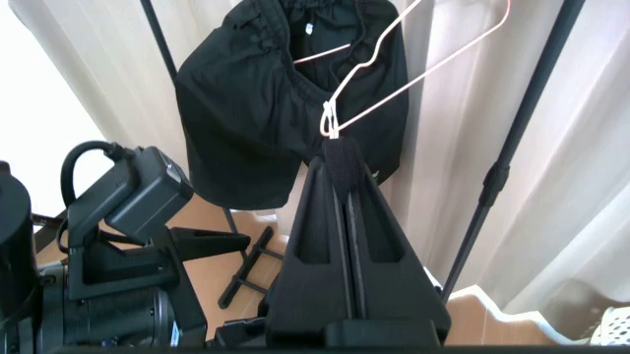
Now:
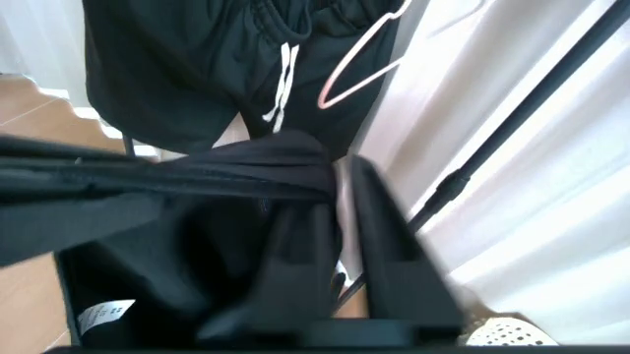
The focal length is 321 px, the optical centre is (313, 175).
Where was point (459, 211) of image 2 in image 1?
[535, 201]
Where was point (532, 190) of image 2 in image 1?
[601, 162]
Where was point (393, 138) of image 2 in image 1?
[444, 148]
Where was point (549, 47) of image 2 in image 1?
hidden
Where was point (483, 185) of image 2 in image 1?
[548, 170]
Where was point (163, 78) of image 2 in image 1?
[245, 152]
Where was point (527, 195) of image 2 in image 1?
[598, 169]
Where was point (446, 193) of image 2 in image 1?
[492, 186]
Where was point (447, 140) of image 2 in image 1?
[494, 137]
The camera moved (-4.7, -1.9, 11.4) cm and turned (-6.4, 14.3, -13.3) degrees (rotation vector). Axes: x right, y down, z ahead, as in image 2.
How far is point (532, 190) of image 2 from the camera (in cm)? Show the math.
In image 1: (601, 162)
Lens distortion: small
With the camera's turn undone = (601, 162) rotated by (6.4, -14.3, 13.3) degrees = (481, 179)
Parallax in x = 481 - 532 = -51 px
Pixels from centre = 481 - 313 = 168 px
Depth = (focal length * move right - pixels from centre * move ahead) / parallax = (321 * (-4.7) - 168 * 11.4) / (-51) = (-1508.7 - 1915.2) / (-51) = -3423.9 / (-51) = 67.1 cm
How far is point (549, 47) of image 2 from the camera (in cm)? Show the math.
In image 1: hidden, so can't triangulate
Depth ≈ 48.8 cm
